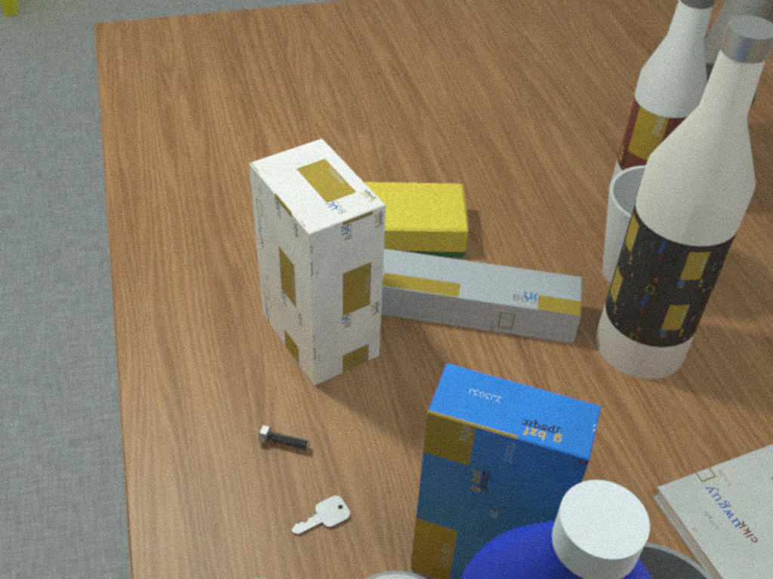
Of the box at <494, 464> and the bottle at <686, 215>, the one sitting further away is the bottle.
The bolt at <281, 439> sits 68.7 centimetres from the camera.
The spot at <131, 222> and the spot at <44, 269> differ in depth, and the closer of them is the spot at <131, 222>.
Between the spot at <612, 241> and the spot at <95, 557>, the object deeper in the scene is the spot at <95, 557>.
